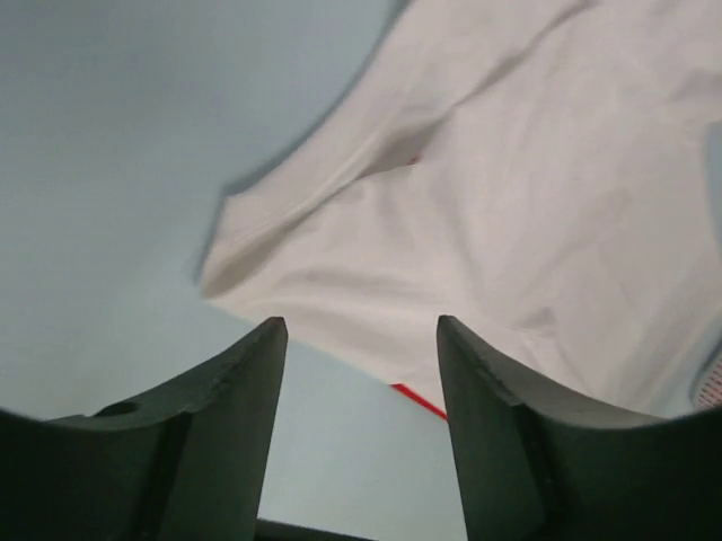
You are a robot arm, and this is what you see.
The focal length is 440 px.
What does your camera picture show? A pale, crumpled piece of cloth lies on a light grey-blue surface, with my dark gripper fingers in front of it.
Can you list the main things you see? Pale crumpled cloth, light surface, dark gripper fingers
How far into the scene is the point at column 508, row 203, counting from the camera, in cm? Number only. 31.4
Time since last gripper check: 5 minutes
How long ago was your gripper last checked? 5 minutes ago
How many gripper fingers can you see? I can see two gripper fingers.
